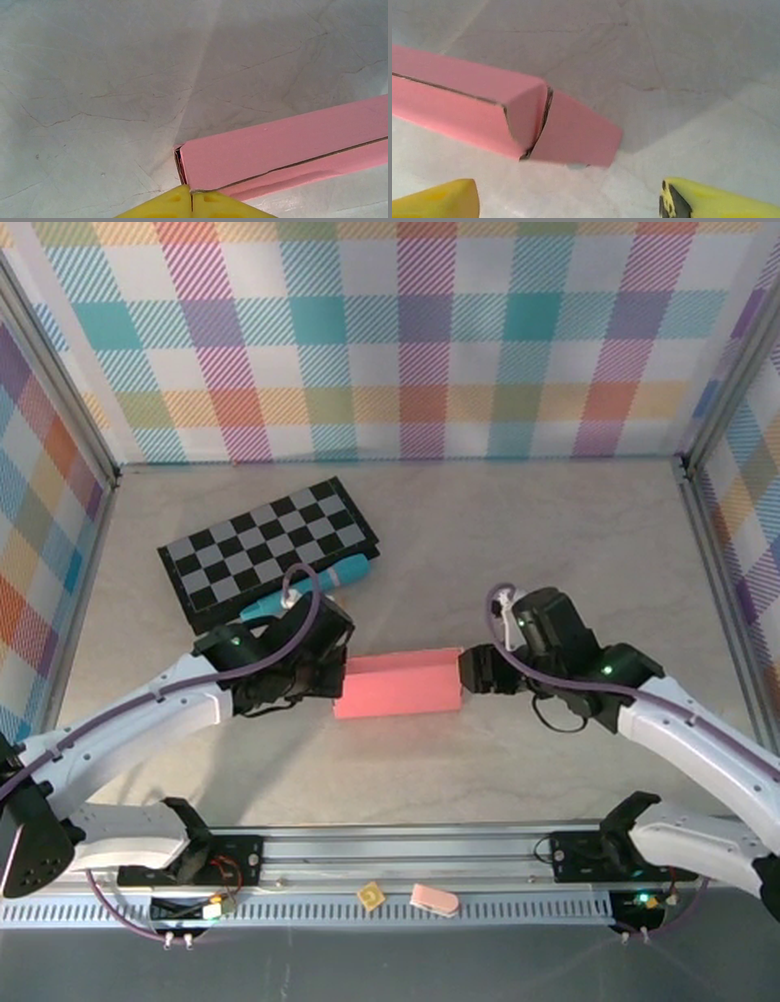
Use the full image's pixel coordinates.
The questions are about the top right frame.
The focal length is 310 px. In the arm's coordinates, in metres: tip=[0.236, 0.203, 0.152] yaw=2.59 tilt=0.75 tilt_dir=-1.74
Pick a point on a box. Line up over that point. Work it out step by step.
Box: pixel (431, 92)
Going straight down, the gripper lands at: (634, 167)
Error right in the picture ≈ -0.050 m
Error up in the picture ≈ 0.034 m
Picture right, in the arm's axes = (cos(yaw), sin(yaw)) = (cos(2.59), sin(2.59)) = (-0.852, 0.524)
Picture up, in the arm's axes = (-sin(yaw), cos(yaw)) = (-0.524, -0.852)
Move = error right × picture right + error up × picture up = -0.050 × (-0.852, 0.524) + 0.034 × (-0.524, -0.852) = (0.025, -0.055) m
Target = tip + move = (0.236, 0.203) + (0.025, -0.055) = (0.261, 0.148) m
Length of the move = √(0.025² + (-0.055)²) = 0.060 m
Lined up before moving (within 0.02 m)? 0.060 ≥ 0.02, so no
